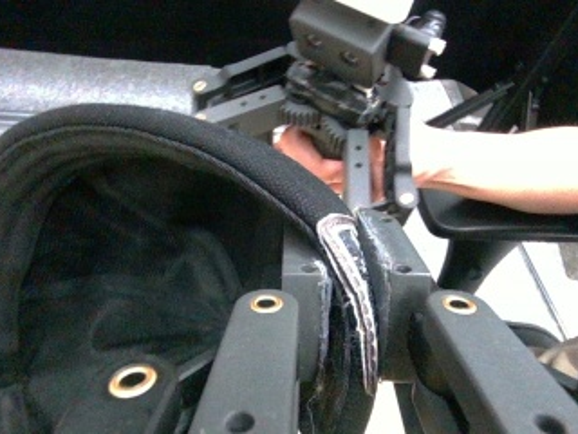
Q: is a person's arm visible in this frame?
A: yes, on the right
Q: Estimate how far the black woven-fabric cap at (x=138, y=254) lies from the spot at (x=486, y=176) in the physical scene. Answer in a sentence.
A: Between the spot at (x=486, y=176) and the black woven-fabric cap at (x=138, y=254), the distance is 29.9 centimetres.
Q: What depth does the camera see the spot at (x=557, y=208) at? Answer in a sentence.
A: The spot at (x=557, y=208) has a depth from the camera of 37.0 centimetres.
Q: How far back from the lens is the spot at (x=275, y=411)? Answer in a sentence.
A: The range from the camera to the spot at (x=275, y=411) is 4.9 centimetres.
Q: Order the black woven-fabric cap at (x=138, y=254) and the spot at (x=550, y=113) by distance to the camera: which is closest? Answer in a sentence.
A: Comparing the black woven-fabric cap at (x=138, y=254) with the spot at (x=550, y=113), the nearer to the camera is the black woven-fabric cap at (x=138, y=254).
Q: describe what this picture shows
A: A gripper's dark jaws pinch the edge of a black fabric item that looks like a cap, while a person's hand is at a second gripper-like mechanism behind it.
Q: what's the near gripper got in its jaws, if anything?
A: edge of a dark fabric item
